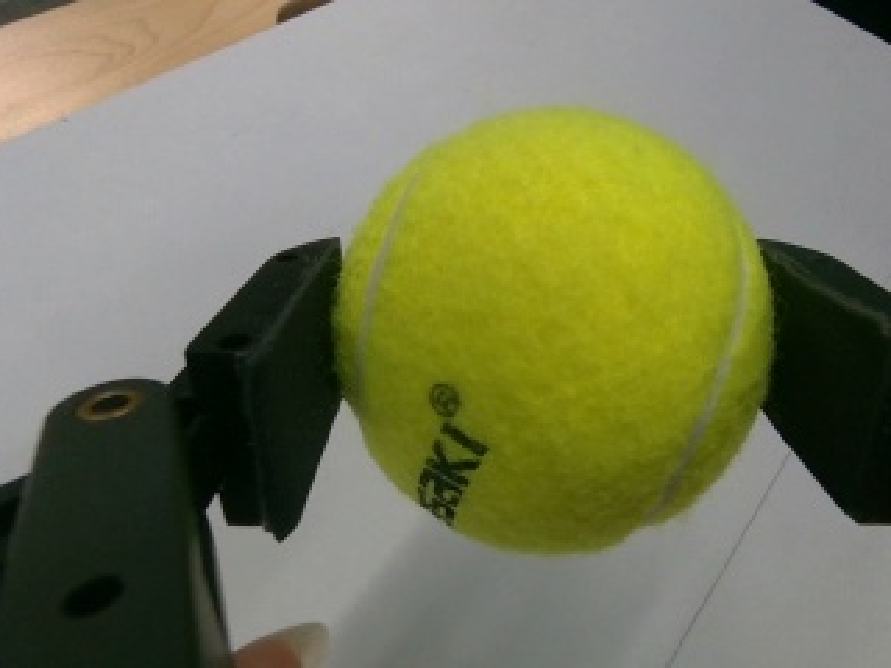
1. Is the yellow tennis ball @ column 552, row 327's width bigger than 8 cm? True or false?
False.
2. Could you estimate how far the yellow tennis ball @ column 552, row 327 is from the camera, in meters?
0.060 m.
